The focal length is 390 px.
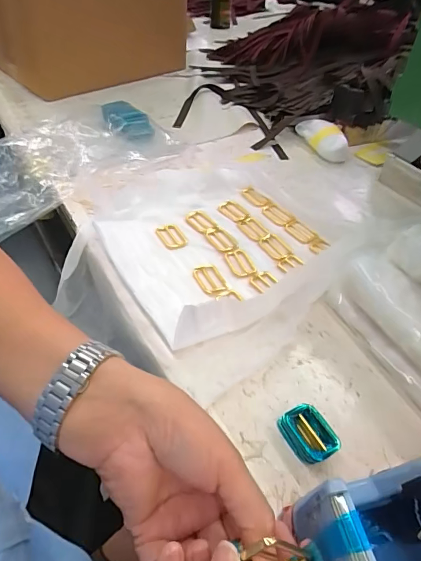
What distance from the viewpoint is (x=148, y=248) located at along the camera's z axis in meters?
0.49

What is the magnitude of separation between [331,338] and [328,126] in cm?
43.8

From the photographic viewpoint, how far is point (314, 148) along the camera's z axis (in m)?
0.70

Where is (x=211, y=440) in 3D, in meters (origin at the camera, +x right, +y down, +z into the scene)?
(0.001, 0.097, 0.237)

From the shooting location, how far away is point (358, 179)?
63.8 cm

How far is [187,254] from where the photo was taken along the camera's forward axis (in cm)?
49.4

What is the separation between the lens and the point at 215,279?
46.9cm

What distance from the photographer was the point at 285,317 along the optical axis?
42.7 cm

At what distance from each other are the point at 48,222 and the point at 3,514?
1.03m

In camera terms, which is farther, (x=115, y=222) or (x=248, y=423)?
(x=115, y=222)

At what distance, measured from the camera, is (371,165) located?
68.0 centimetres

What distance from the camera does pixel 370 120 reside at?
70.7cm

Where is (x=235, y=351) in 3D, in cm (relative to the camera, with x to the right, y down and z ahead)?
(2.5, 7.2, 39.4)

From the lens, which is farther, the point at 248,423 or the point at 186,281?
the point at 186,281

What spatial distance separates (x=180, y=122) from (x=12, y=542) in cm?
72.4

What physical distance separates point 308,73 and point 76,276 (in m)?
0.69

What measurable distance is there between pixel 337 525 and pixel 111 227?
38.9 centimetres

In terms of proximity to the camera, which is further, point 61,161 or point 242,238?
point 61,161

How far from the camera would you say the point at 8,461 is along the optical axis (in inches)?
14.62

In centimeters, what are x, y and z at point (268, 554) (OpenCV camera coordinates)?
(3.3, 15.4, 22.0)

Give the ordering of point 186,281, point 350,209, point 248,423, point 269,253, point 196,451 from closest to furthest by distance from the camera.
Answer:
point 196,451
point 248,423
point 186,281
point 269,253
point 350,209

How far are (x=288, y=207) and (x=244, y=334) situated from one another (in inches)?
9.72

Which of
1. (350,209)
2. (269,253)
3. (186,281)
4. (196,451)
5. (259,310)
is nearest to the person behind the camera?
(196,451)
